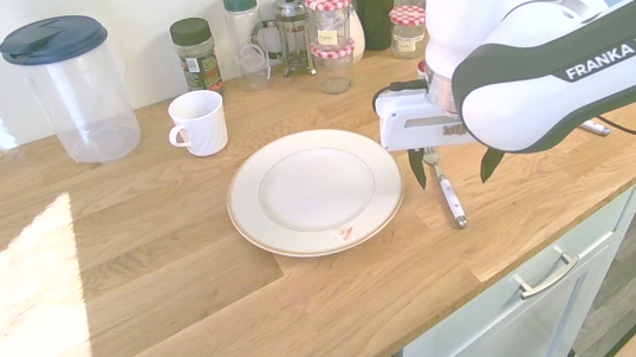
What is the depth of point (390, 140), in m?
0.563
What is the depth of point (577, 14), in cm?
38.3
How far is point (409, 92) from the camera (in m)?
0.532
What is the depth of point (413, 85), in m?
0.525
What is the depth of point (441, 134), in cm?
56.2
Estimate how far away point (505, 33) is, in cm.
37.5
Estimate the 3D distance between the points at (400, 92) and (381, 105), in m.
0.028
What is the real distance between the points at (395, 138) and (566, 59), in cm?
27.9
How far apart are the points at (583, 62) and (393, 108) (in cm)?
25.3
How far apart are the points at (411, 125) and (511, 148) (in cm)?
18.9
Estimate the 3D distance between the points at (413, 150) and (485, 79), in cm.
25.2
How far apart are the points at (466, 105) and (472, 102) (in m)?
0.009
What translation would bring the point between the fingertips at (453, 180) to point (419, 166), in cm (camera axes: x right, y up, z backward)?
-5.3, 2.5, 4.4
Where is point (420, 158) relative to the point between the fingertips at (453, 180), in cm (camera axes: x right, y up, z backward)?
-5.2, 3.5, 5.3
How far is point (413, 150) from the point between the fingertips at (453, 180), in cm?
10.2
